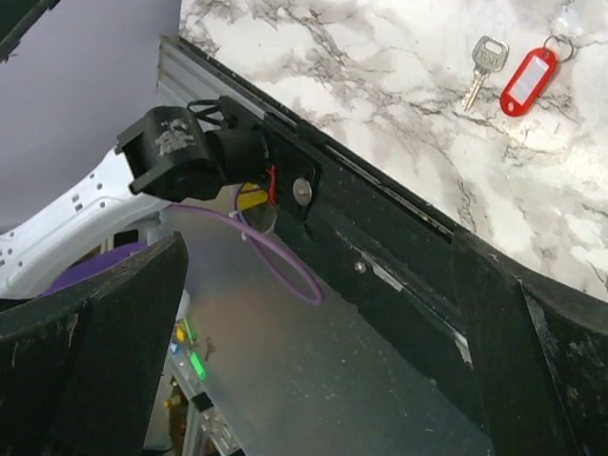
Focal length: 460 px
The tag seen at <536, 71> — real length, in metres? 0.049 metres
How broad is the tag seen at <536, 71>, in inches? 0.8 inches
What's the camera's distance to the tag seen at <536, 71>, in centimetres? 29.7 centimetres
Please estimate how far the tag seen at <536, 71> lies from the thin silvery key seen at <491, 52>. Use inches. 1.4 inches
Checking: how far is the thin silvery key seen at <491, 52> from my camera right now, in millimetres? 319 millimetres
